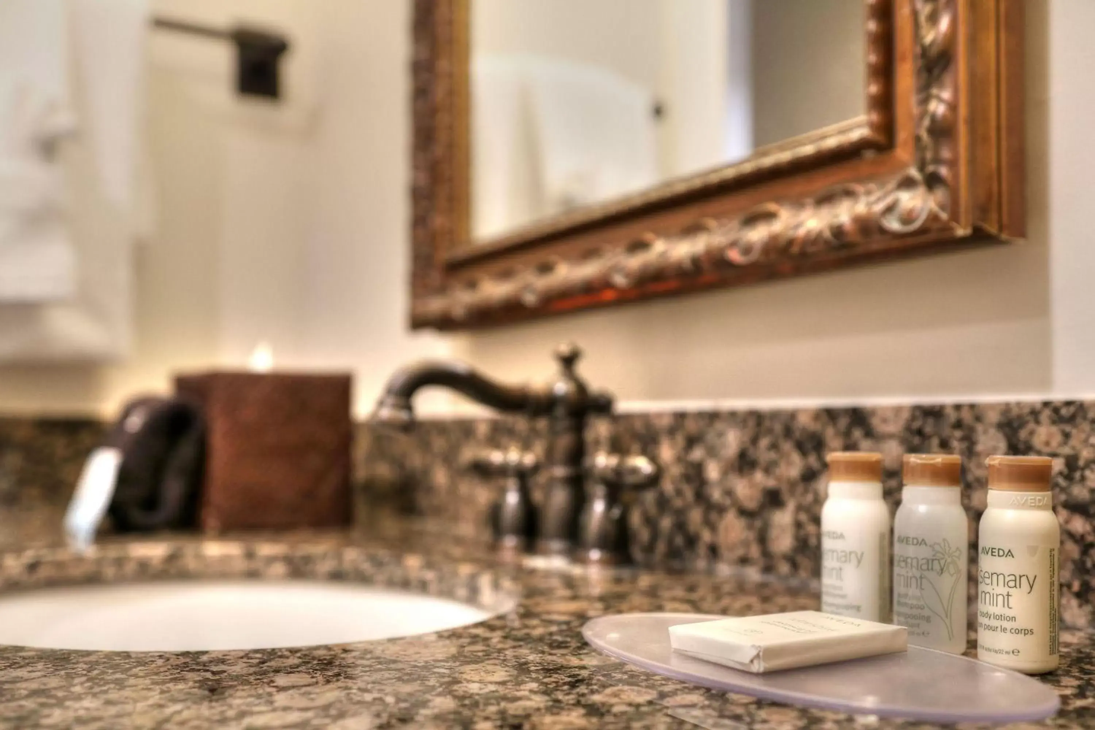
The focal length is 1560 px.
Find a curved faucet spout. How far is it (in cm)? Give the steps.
Pixel: (530, 403)
Endpoints: (416, 364), (580, 464)
Size in the image = √((580 - 416)² + (464 - 364)²) = 192 px
Actual size ≈ 8.9 cm
Distance from the camera = focal length · actual size / size in the image = 1560 · 8.9 / 192 = 72.3 cm
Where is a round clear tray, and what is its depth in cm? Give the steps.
Pixel: (844, 679)
Endpoints: (581, 633), (1058, 705)
Size in the image = √((1058 - 581)² + (705 - 633)²) = 482 px
Actual size ≈ 14.7 cm
Distance from the camera = focal length · actual size / size in the image = 1560 · 14.7 / 482 = 47.6 cm
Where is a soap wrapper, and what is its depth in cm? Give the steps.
Pixel: (785, 639)
Endpoints: (671, 641), (908, 637)
Size in the image = √((908 - 671)² + (641 - 637)²) = 237 px
Actual size ≈ 7.4 cm
Distance from the camera = focal length · actual size / size in the image = 1560 · 7.4 / 237 = 48.7 cm
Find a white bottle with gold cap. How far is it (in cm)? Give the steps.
Pixel: (1018, 568)
Endpoints: (1018, 456), (1018, 671)
Size in the image = 671 - 456 = 215 px
Actual size ≈ 6.8 cm
Distance from the camera = focal length · actual size / size in the image = 1560 · 6.8 / 215 = 49.3 cm
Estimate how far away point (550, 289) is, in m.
0.77
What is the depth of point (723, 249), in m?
0.66
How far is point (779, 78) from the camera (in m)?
0.65
